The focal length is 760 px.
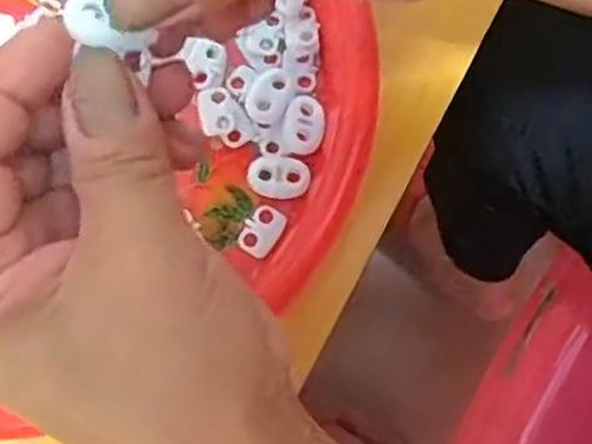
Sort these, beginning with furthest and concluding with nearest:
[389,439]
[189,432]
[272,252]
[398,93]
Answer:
[389,439] → [398,93] → [272,252] → [189,432]

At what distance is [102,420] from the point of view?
0.162m

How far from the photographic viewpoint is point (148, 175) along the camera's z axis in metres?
0.174

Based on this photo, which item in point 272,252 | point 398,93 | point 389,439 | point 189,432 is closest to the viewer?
point 189,432

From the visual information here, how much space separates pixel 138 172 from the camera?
0.569 feet

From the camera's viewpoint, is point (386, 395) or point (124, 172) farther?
point (386, 395)

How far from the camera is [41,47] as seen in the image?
175 mm

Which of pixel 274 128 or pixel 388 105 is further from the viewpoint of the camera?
pixel 388 105

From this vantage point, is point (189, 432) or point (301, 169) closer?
point (189, 432)

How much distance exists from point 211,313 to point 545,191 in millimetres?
257

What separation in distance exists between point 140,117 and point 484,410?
1.136ft

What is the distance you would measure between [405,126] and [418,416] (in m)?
0.436

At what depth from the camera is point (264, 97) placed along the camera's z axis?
0.281 m

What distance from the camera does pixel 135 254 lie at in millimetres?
162

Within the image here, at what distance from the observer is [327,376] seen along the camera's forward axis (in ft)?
2.287

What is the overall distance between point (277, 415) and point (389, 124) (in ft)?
0.518

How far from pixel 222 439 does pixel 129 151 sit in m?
0.069

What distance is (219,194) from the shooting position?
28.1cm

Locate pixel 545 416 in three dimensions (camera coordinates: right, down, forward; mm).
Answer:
(143, 112, 431)

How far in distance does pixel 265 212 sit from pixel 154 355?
12.4cm

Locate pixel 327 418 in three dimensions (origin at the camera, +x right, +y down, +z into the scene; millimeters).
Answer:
(28, 174, 673)

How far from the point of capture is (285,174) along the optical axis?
0.912 ft

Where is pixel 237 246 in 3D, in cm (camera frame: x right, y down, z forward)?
(-2.1, 0.9, 27.7)
